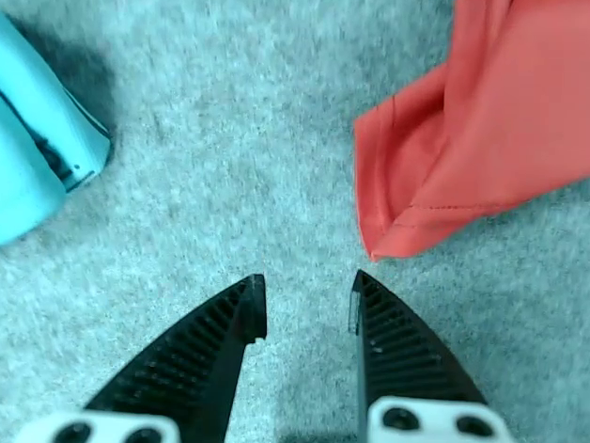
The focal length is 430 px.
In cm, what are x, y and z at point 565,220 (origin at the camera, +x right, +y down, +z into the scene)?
(12.4, 0.0, 20.2)

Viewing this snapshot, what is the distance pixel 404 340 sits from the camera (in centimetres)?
10.1

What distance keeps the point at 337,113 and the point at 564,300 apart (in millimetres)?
139

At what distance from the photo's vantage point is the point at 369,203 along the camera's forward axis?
196mm

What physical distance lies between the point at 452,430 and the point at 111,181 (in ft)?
0.578

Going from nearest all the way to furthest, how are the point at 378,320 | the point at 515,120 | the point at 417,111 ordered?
the point at 378,320, the point at 515,120, the point at 417,111

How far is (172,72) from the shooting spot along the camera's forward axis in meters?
0.189

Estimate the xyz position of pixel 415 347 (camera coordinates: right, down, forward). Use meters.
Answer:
(0.027, 0.029, 0.099)

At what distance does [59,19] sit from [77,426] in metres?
0.180

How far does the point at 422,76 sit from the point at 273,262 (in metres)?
0.107

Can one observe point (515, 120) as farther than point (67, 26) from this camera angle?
No

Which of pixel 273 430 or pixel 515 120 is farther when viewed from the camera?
pixel 273 430

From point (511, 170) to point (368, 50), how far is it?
8.0cm

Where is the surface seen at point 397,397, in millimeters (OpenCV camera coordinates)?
(20, 34, 83)

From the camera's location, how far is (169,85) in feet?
0.623

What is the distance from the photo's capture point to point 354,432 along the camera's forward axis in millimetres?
221

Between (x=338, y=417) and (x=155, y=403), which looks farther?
(x=338, y=417)

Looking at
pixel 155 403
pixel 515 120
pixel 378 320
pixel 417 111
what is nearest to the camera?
pixel 155 403

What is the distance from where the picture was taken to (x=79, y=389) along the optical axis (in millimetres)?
220

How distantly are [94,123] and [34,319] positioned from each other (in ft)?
0.349

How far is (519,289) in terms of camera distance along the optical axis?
0.678 ft

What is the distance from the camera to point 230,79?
0.620 ft

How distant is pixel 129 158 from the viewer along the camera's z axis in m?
0.196
